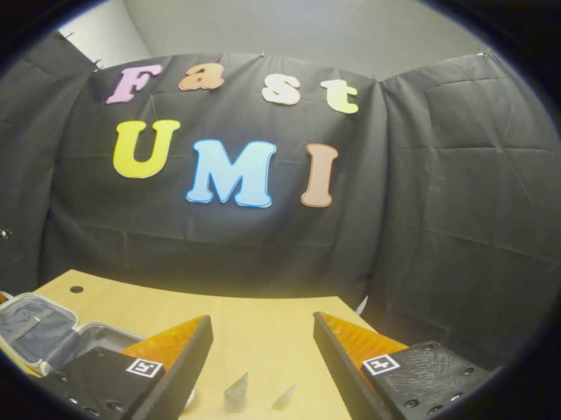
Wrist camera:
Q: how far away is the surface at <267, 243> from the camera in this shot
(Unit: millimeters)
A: 786 millimeters, roughly.
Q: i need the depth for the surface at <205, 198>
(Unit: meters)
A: The camera is 0.743 meters from the surface at <205, 198>.
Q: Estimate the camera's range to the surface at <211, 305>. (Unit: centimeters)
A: 57.0 centimeters, roughly.
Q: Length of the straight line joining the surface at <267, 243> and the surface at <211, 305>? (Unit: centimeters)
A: Around 33.5 centimeters.
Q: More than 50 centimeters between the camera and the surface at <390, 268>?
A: Yep
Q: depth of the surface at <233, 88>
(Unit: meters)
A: Estimated at 0.775 meters.
